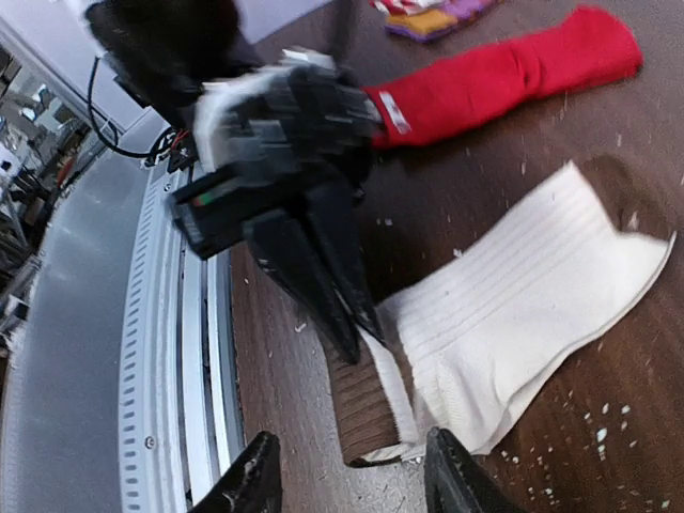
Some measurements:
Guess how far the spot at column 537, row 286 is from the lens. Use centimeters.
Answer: 16.6 cm
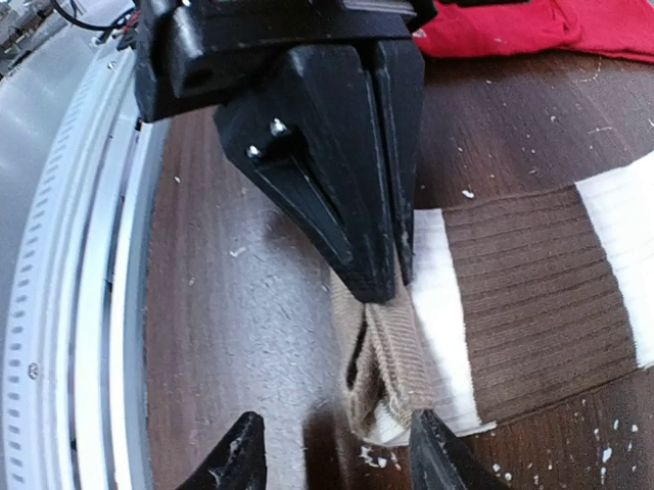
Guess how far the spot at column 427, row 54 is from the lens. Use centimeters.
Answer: 16.2 cm
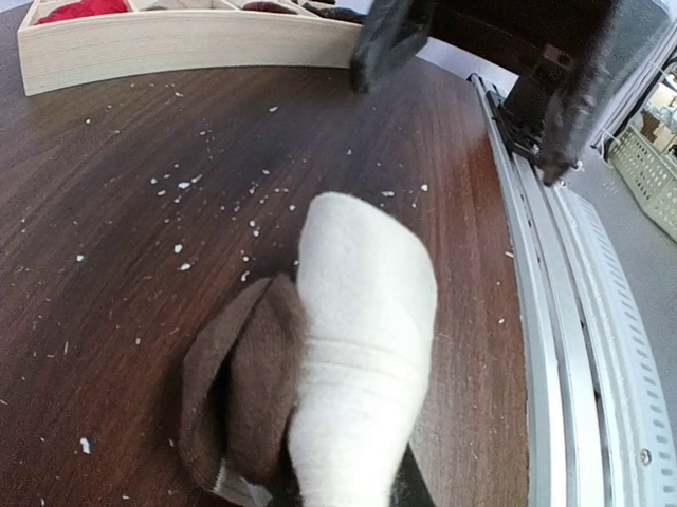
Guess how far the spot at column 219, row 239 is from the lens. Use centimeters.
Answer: 14.2 cm
